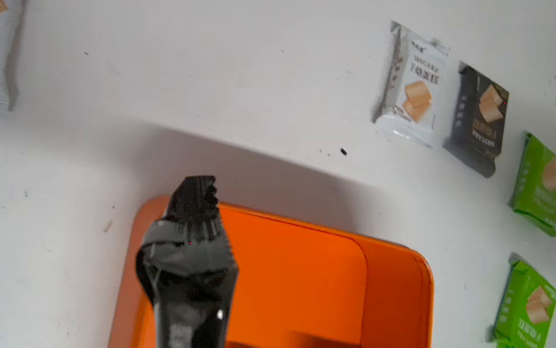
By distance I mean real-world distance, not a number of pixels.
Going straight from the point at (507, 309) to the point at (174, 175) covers 0.316 m.
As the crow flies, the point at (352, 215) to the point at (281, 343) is 0.105 m.
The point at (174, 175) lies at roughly 0.251 m from the camera.
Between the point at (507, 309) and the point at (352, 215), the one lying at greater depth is the point at (507, 309).
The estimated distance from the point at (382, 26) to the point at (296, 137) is 0.128 m.
